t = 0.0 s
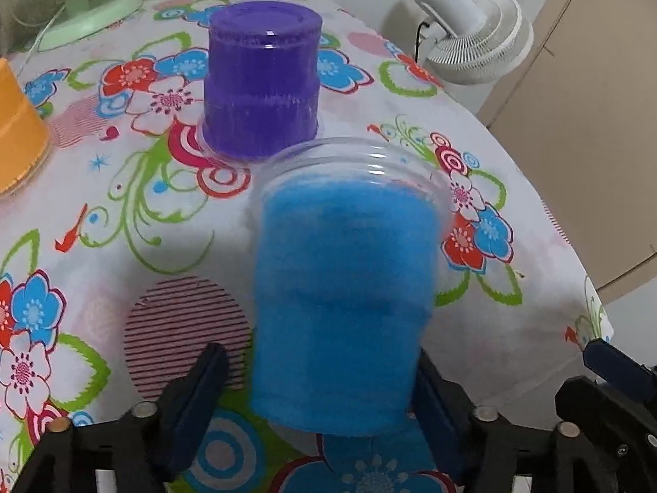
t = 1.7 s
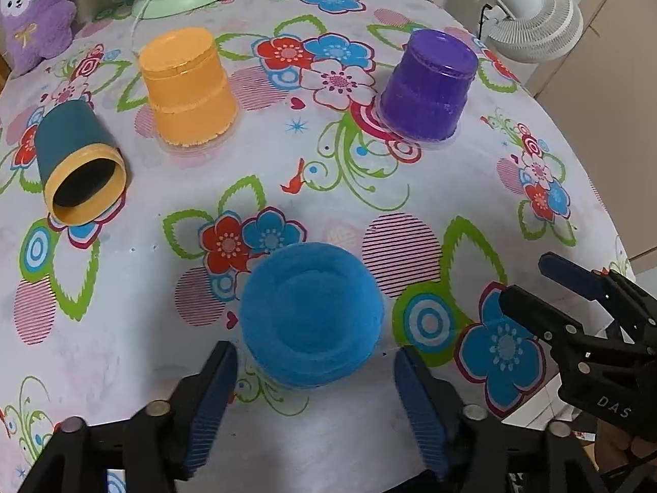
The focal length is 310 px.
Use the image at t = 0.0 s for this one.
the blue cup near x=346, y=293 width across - 5.9 cm.
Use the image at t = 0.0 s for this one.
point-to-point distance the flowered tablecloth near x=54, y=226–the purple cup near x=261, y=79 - 13.8 cm.
